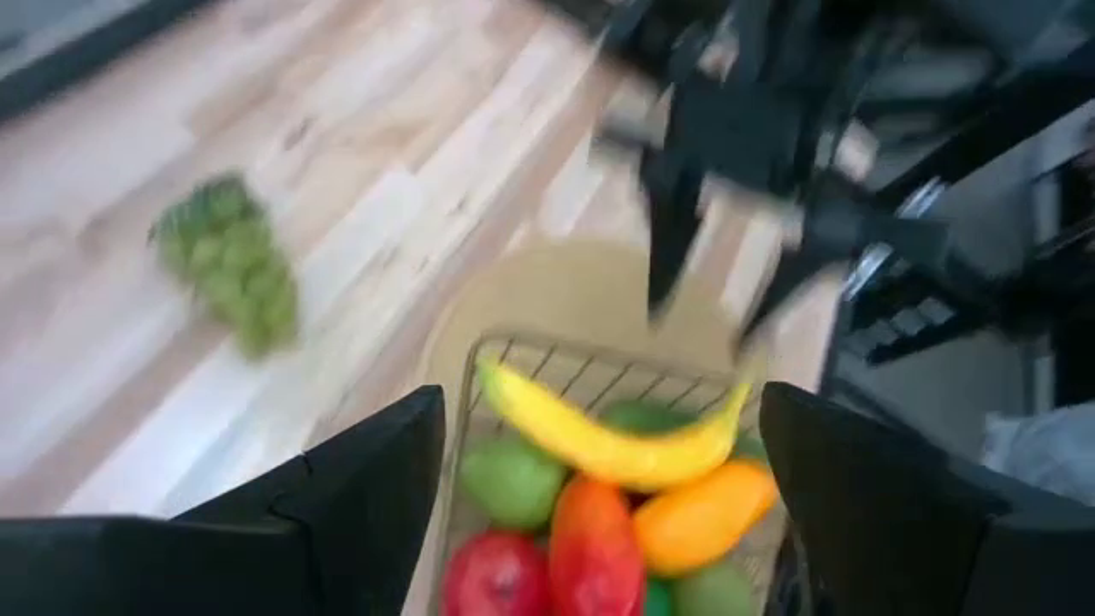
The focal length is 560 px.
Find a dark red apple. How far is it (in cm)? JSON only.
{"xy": [497, 575], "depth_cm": 34.8}
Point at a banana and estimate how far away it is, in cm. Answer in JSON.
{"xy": [644, 462], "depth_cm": 36.8}
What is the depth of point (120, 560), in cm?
3.7
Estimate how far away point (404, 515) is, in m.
0.085
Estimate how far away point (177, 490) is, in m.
0.368
